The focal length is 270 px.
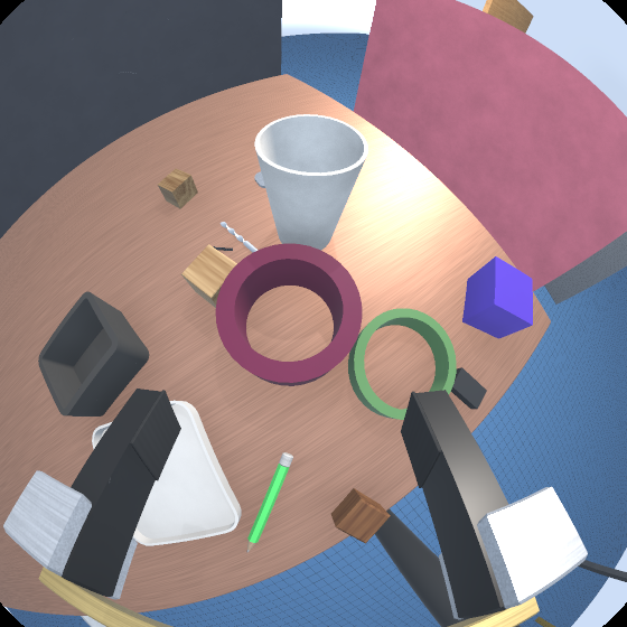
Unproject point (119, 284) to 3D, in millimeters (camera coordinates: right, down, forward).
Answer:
(-206, -30, 228)

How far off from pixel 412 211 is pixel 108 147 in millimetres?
513

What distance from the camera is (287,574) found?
0.772 m

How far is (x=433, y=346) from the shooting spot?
0.733 ft

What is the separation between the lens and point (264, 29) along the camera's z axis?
300 mm

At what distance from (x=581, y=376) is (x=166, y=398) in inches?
89.69

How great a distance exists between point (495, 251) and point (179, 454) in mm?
406

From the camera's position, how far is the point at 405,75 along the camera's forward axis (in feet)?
1.307

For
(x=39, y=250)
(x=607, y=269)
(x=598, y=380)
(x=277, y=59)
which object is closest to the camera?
(x=39, y=250)

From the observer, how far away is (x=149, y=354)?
0.209 meters

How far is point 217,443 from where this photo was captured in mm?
191

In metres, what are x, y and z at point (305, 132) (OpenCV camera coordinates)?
(-0.007, -0.145, 0.179)

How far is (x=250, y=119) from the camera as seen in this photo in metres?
0.325

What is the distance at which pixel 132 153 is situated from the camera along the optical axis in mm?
295

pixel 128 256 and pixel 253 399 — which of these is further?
pixel 128 256

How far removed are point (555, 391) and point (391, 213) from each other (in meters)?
1.763

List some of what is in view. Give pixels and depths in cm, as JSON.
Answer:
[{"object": "tray", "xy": [186, 488], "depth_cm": 17.2}, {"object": "pencil", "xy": [269, 499], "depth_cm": 17.2}, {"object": "cube", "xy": [359, 516], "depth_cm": 15.3}, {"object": "cup", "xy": [309, 194], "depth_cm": 15.9}, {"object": "block", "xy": [208, 273], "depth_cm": 19.7}]

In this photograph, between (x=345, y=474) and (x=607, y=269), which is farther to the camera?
(x=607, y=269)
